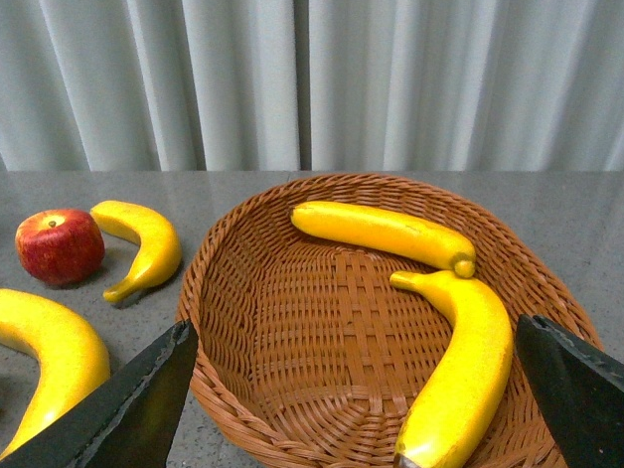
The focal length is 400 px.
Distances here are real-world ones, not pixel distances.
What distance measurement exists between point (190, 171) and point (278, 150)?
147 mm

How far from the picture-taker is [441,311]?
0.311 m

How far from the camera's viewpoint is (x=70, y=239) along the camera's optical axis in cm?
35.0

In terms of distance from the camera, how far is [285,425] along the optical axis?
0.233 meters

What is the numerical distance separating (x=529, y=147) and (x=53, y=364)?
0.674 m

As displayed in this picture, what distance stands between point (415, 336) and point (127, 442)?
0.257m

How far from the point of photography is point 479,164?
65.4cm

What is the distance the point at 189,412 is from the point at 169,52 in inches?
20.20

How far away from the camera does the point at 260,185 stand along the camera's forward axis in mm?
590

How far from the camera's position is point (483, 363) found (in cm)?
22.8

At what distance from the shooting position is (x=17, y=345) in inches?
11.49

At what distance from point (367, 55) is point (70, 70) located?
0.423 m

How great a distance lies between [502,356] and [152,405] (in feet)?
0.719

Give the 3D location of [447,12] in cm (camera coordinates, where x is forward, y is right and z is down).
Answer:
(54.9, 18.9, -30.9)

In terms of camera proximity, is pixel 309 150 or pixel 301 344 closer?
pixel 301 344

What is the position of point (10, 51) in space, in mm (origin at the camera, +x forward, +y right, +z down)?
(572, -437, -265)

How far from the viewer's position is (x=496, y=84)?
1.938 ft

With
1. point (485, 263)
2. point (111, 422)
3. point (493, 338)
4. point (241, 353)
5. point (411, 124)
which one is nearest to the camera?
point (111, 422)

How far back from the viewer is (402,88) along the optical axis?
58.3cm

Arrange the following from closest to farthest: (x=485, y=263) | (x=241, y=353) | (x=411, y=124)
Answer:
(x=241, y=353)
(x=485, y=263)
(x=411, y=124)

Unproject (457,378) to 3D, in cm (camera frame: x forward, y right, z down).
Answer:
(21.9, 8.1, 8.0)

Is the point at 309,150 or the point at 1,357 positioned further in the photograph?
the point at 309,150

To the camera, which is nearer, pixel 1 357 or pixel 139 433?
pixel 139 433
